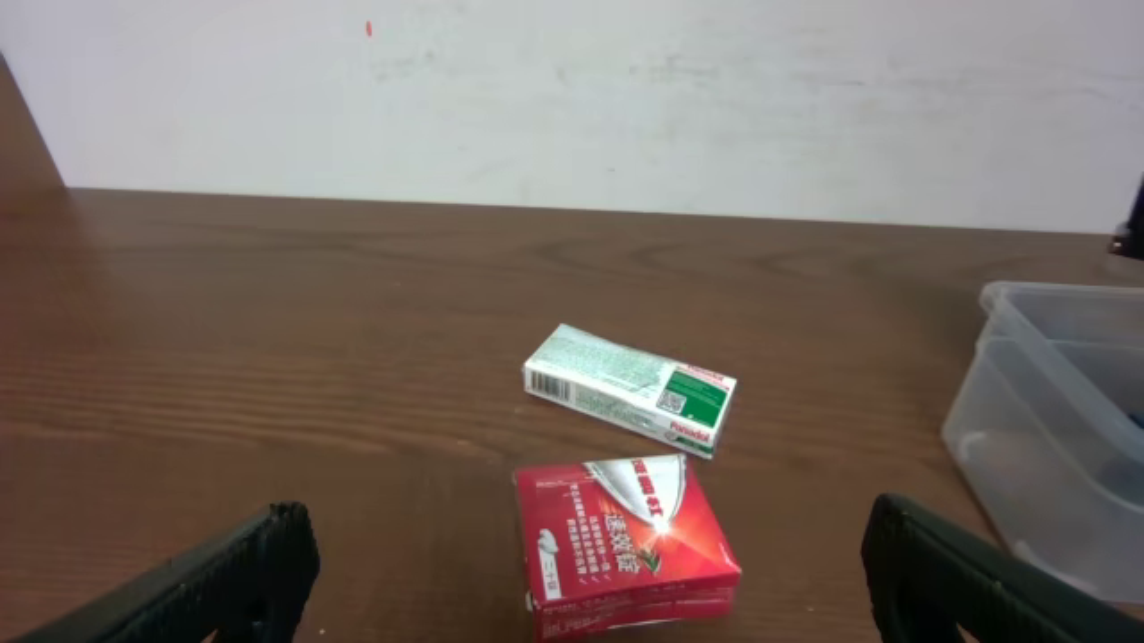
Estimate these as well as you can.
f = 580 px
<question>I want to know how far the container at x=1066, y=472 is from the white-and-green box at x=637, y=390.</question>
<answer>Approx. 197 mm.</answer>
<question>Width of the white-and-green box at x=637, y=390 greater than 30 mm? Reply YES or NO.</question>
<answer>YES.</answer>
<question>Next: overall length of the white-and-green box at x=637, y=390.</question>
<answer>Approx. 116 mm.</answer>
